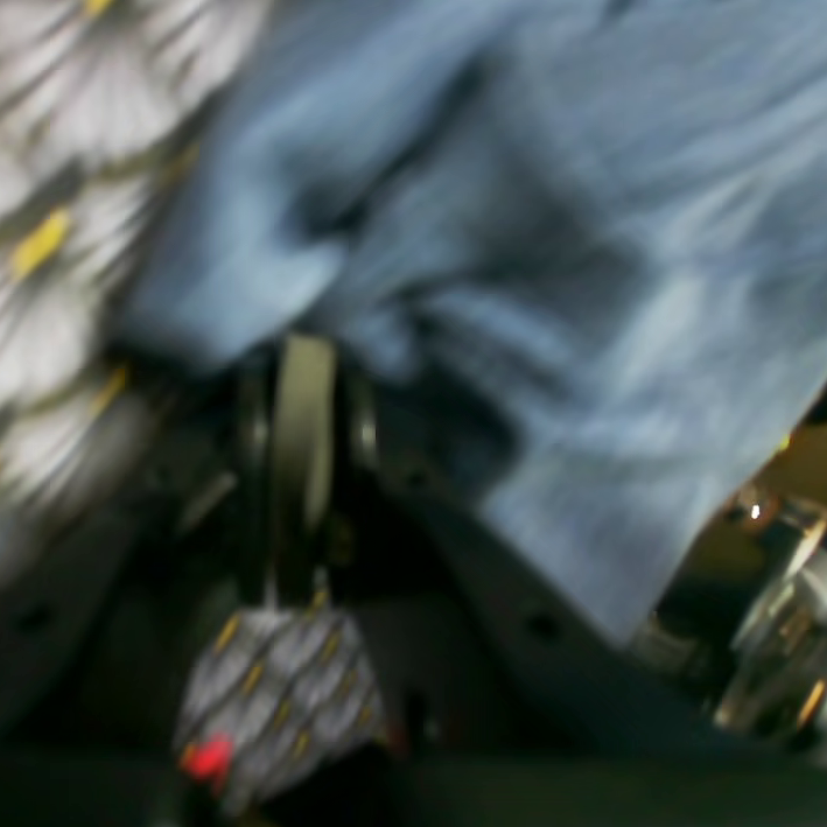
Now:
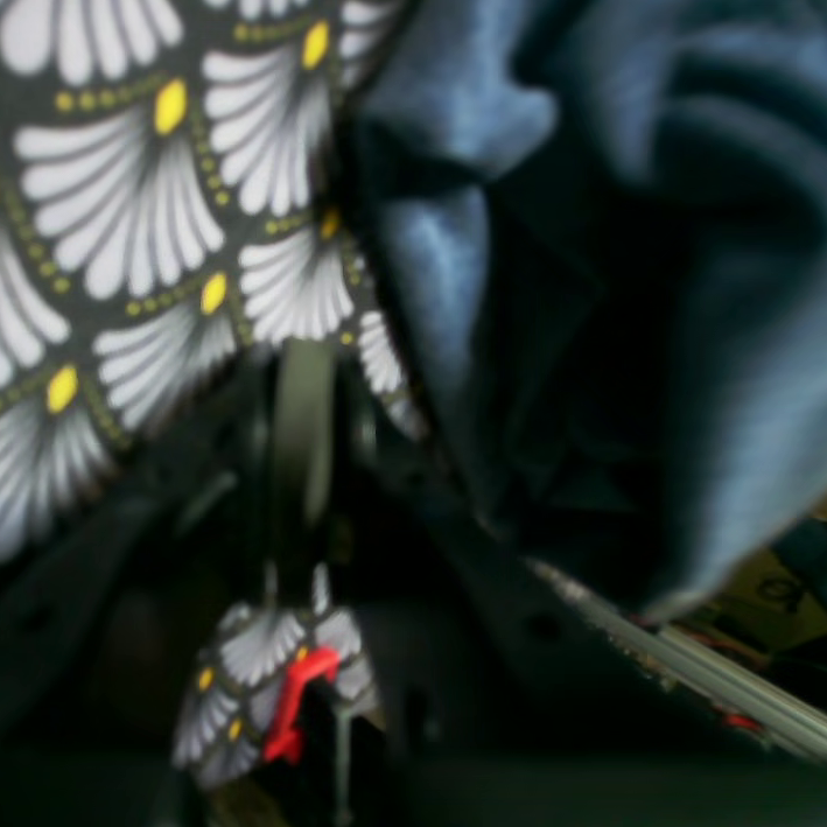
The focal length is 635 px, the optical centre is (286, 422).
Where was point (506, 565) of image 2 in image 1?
on the gripper
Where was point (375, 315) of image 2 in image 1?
hidden
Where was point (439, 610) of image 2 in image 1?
on the gripper
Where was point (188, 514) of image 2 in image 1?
on the gripper
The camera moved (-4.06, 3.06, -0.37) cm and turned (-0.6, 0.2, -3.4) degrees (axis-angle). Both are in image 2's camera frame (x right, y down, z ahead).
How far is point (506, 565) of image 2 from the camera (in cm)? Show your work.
Same point in image 1: it moves with the camera, so can't triangulate
Depth by eye: about 7.1 cm
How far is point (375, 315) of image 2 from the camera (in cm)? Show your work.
Same point in image 1: hidden, so can't triangulate
Depth by eye: about 13.1 cm
